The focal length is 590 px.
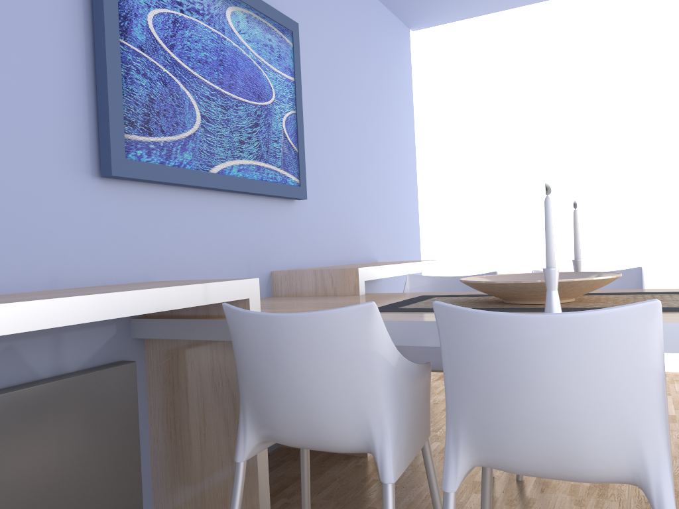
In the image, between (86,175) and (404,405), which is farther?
(86,175)

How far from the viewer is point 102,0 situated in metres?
1.89

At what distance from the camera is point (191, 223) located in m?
2.32

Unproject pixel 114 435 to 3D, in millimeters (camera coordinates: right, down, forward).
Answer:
(-706, 566, 1843)

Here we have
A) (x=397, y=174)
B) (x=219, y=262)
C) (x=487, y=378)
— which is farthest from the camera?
(x=397, y=174)

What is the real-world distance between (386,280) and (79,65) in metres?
2.62

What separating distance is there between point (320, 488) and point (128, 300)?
125 cm

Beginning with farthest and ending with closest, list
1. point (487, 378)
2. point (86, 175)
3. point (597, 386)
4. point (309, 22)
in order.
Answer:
1. point (309, 22)
2. point (86, 175)
3. point (487, 378)
4. point (597, 386)

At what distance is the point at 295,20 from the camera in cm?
312

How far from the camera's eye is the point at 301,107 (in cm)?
299

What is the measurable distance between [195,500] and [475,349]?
1.26 metres

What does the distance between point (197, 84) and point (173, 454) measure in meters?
1.38

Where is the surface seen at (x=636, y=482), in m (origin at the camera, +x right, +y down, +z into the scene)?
(0.58, 0.45, 1.16)

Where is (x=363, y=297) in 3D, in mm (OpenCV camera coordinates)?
(100, 181, 2487)

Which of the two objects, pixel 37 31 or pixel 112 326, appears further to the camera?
pixel 112 326

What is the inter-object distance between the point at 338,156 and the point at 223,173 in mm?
1223

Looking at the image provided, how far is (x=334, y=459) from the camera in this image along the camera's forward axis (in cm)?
260

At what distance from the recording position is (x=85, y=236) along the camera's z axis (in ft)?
6.16

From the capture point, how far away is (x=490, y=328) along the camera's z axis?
3.88ft

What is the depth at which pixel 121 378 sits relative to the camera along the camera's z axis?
1877 millimetres

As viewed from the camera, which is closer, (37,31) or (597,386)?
(597,386)

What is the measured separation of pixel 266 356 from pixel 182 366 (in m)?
0.68

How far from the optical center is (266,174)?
2691 mm
